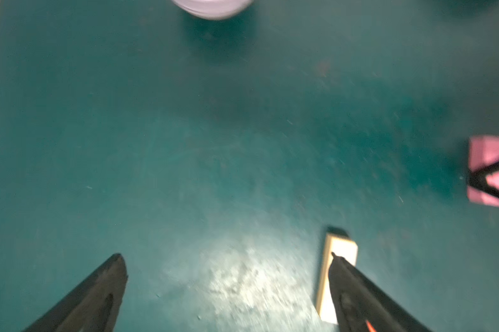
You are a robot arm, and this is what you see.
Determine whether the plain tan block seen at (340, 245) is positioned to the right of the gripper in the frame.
Yes.

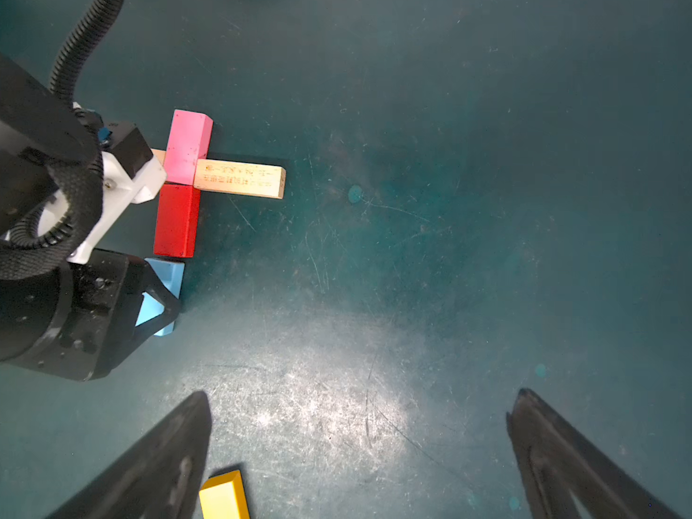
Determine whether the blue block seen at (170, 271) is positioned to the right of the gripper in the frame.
No.

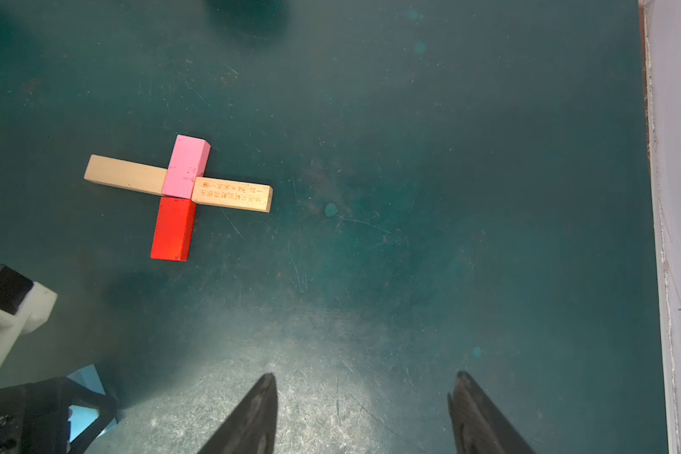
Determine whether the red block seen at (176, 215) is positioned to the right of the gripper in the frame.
No.

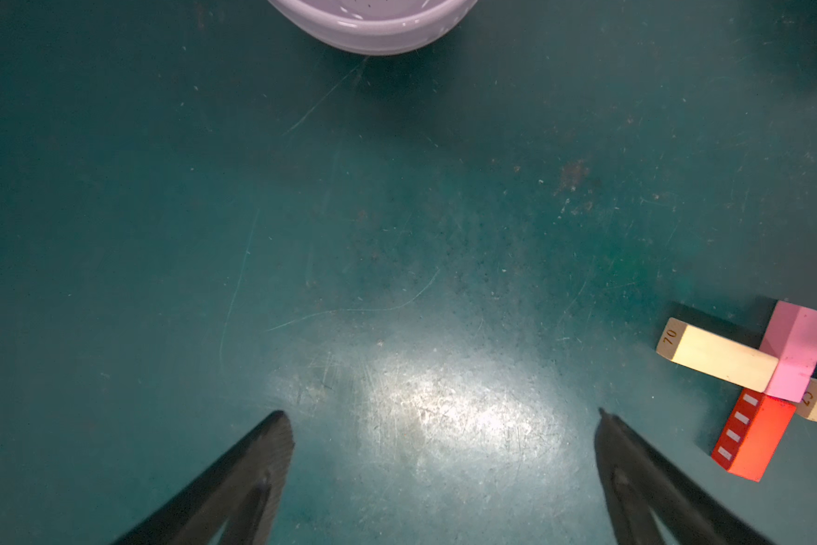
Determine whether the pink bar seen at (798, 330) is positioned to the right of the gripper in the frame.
Yes.

